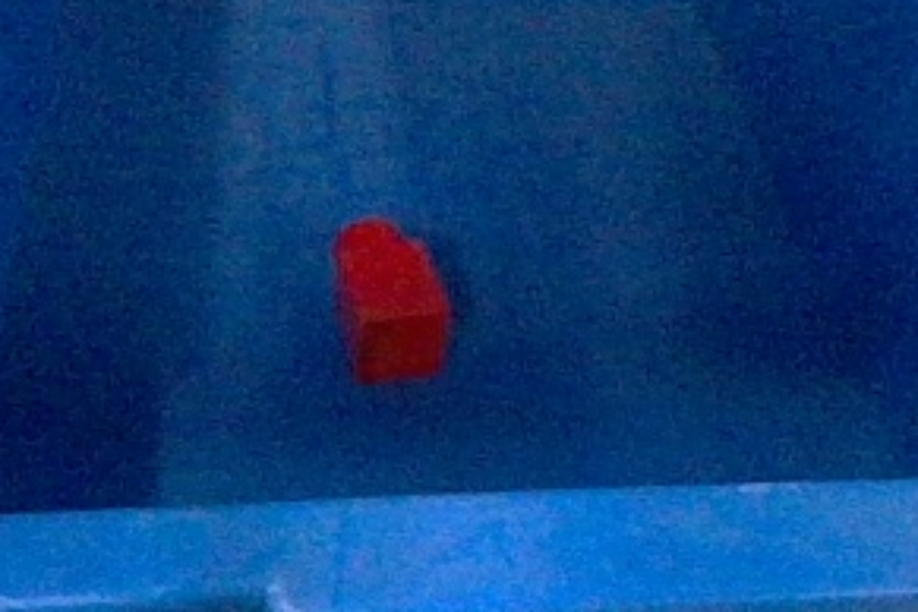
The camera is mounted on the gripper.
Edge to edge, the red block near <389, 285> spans 1.5 in.
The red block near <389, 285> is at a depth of 17.0 in.
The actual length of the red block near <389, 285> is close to 2.2 in.
